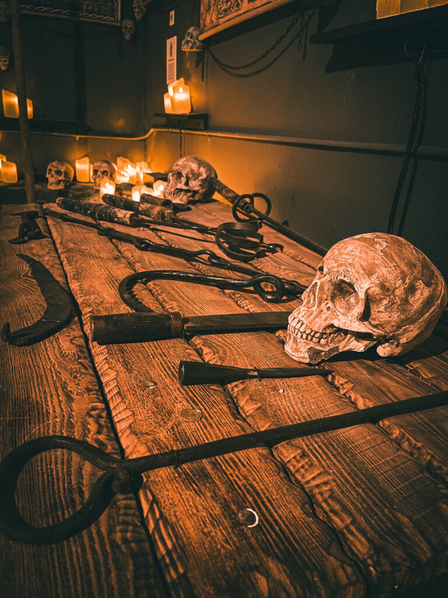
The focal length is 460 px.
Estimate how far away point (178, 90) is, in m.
1.809
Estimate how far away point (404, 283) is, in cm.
61.7
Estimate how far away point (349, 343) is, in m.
0.661
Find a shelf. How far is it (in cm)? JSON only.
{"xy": [185, 121], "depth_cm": 192.7}
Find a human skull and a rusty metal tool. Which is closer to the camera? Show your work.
Human skull: at (190, 180), depth ≈ 137.7 cm
Rusty metal tool: at (179, 326), depth ≈ 68.0 cm
Compare the depths: 68.0 < 137.7
Closer to the camera: rusty metal tool
